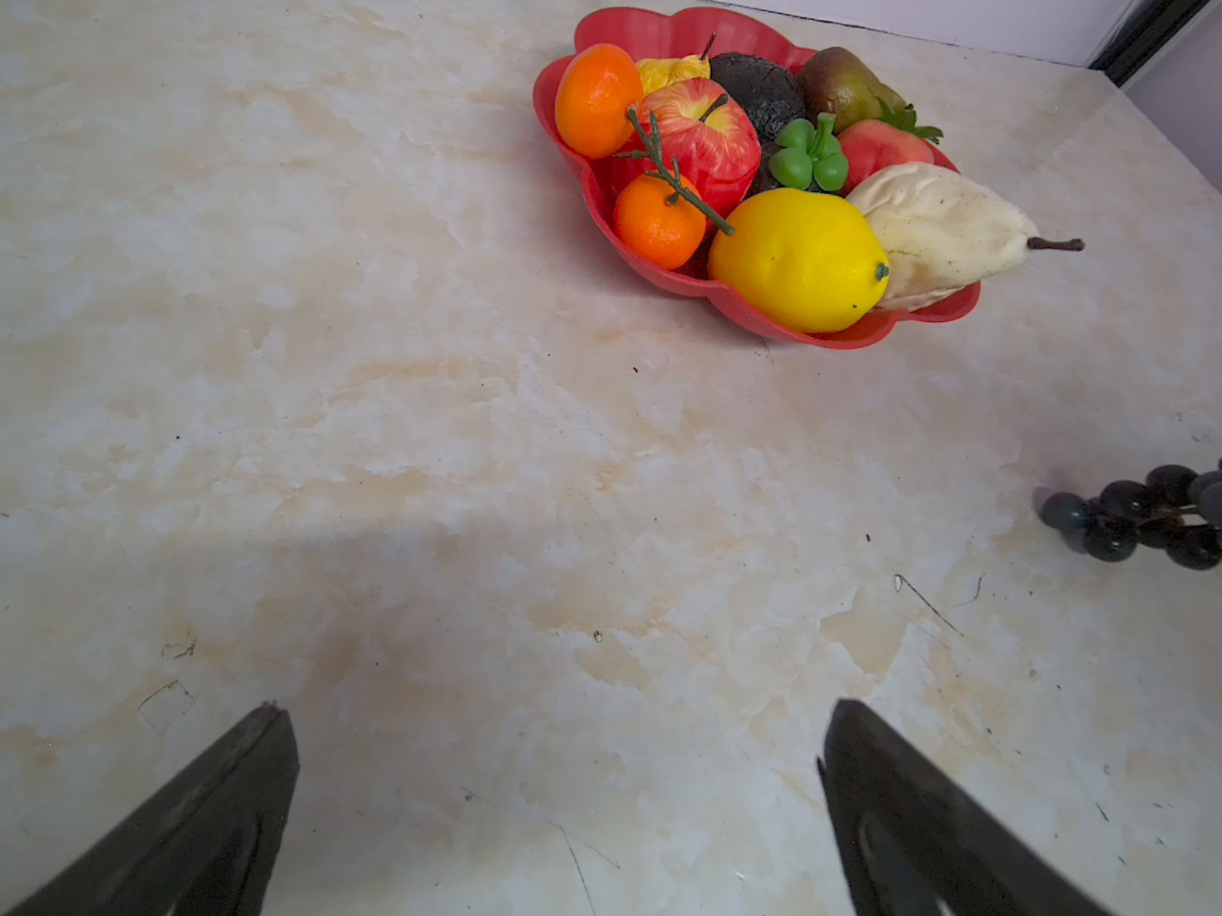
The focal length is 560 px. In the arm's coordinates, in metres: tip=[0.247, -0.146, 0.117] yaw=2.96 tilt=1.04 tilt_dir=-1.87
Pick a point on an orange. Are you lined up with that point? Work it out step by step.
Orange: pixel (602, 85)
Where the gripper would land if lowered vertically: (486, 769)
Error right in the image ≈ 0.027 m
Error up in the image ≈ 0.240 m
Image right, in the arm's axes = (cos(yaw), sin(yaw)) = (cos(2.96), sin(2.96)) = (-0.984, 0.181)
Image up, in the arm's axes = (-sin(yaw), cos(yaw)) = (-0.181, -0.984)
Move = error right · image right + error up · image up = 0.027 · (-0.984, 0.181) + 0.240 · (-0.181, -0.984) = (-0.070, -0.231) m
Target = tip + move = (0.247, -0.146) + (-0.070, -0.231) = (0.177, -0.377) m
Distance to move = √((-0.070)² + (-0.231)²) = 0.241 m
Lined up (within 0.02 m)? 0.241 ≥ 0.02, so no
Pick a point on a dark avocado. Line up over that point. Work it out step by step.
Dark avocado: pixel (752, 78)
Where the gripper would land if lowered vertically: (486, 769)
Error right in the image ≈ 0.128 m
Error up in the image ≈ 0.326 m
Image right, in the arm's axes = (cos(yaw), sin(yaw)) = (cos(2.96), sin(2.96)) = (-0.984, 0.181)
Image up, in the arm's axes = (-sin(yaw), cos(yaw)) = (-0.181, -0.984)
Move = error right · image right + error up · image up = 0.128 · (-0.984, 0.181) + 0.326 · (-0.181, -0.984) = (-0.185, -0.298) m
Target = tip + move = (0.247, -0.146) + (-0.185, -0.298) = (0.062, -0.444) m
Distance to move = √((-0.185)² + (-0.298)²) = 0.351 m
Already lined up (within 0.02 m)? 0.351 ≥ 0.02, so no
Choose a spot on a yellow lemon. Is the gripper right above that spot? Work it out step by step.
Yellow lemon: pixel (802, 259)
Where the gripper would land if lowered vertically: (486, 769)
Error right in the image ≈ 0.116 m
Error up in the image ≈ 0.173 m
Image right, in the arm's axes = (cos(yaw), sin(yaw)) = (cos(2.96), sin(2.96)) = (-0.984, 0.181)
Image up, in the arm's axes = (-sin(yaw), cos(yaw)) = (-0.181, -0.984)
Move = error right · image right + error up · image up = 0.116 · (-0.984, 0.181) + 0.173 · (-0.181, -0.984) = (-0.145, -0.149) m
Target = tip + move = (0.247, -0.146) + (-0.145, -0.149) = (0.102, -0.295) m
Distance to move = √((-0.145)² + (-0.149)²) = 0.208 m
Lined up (within 0.02 m)? 0.208 ≥ 0.02, so no
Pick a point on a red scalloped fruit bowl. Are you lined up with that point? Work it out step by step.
Red scalloped fruit bowl: pixel (646, 33)
Where the gripper would land if lowered vertically: (486, 769)
Error right in the image ≈ 0.070 m
Error up in the image ≈ 0.364 m
Image right, in the arm's axes = (cos(yaw), sin(yaw)) = (cos(2.96), sin(2.96)) = (-0.984, 0.181)
Image up, in the arm's axes = (-sin(yaw), cos(yaw)) = (-0.181, -0.984)
Move = error right · image right + error up · image up = 0.070 · (-0.984, 0.181) + 0.364 · (-0.181, -0.984) = (-0.135, -0.346) m
Target = tip + move = (0.247, -0.146) + (-0.135, -0.346) = (0.112, -0.492) m
Distance to move = √((-0.135)² + (-0.346)²) = 0.371 m
Lined up (within 0.02 m)? 0.371 ≥ 0.02, so no
